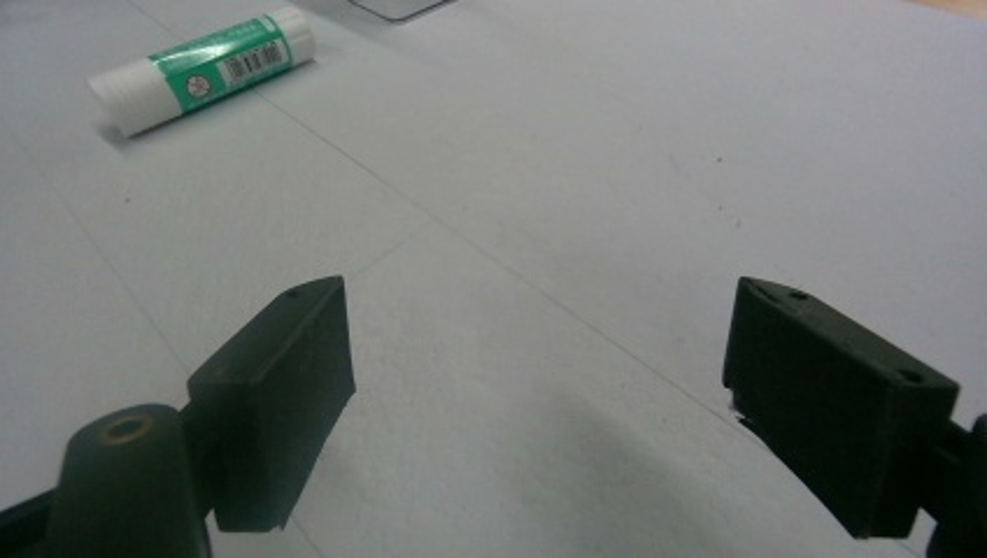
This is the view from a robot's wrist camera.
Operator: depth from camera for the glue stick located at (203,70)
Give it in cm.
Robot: 22 cm
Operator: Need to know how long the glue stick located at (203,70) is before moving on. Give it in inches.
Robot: 4 in
